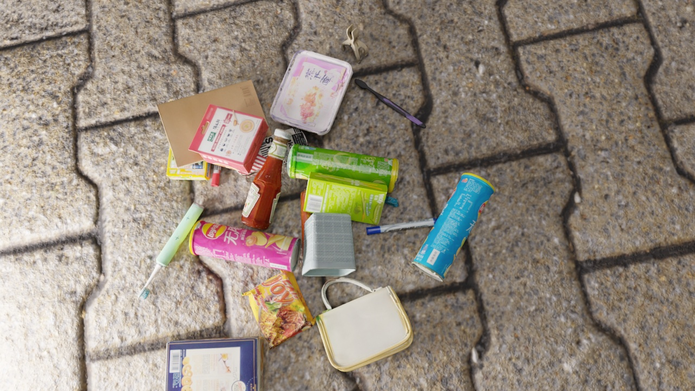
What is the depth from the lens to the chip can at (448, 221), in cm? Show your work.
Edges: (482, 177), (427, 274)
Actual size across the line of sight ≈ 21.9 cm
Apparent size = √((482 - 427)² + (274 - 177)²) = 112 px
Focal length ≈ 500 px
Distance from the camera = focal length · actual size / apparent size = 500 · 21.9 / 112 = 97.8 cm
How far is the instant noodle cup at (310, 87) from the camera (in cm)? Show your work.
Edges: (326, 55), (297, 128)
Actual size across the line of sight ≈ 16.8 cm
Apparent size = √((326 - 297)² + (128 - 55)²) = 79 px
Distance from the camera = focal length · actual size / apparent size = 500 · 16.8 / 79 = 106.3 cm
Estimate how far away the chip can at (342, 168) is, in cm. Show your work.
Edges: (286, 160), (397, 176)
Actual size across the line of sight ≈ 22.7 cm
Apparent size = √((397 - 286)² + (176 - 160)²) = 112 px
Distance from the camera = focal length · actual size / apparent size = 500 · 22.7 / 112 = 101.3 cm
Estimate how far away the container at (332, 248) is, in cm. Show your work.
Edges: (328, 213), (328, 276)
Actual size across the line of sight ≈ 12.3 cm
Apparent size = 276 - 213 = 63 px
Distance from the camera = focal length · actual size / apparent size = 500 · 12.3 / 63 = 97.6 cm
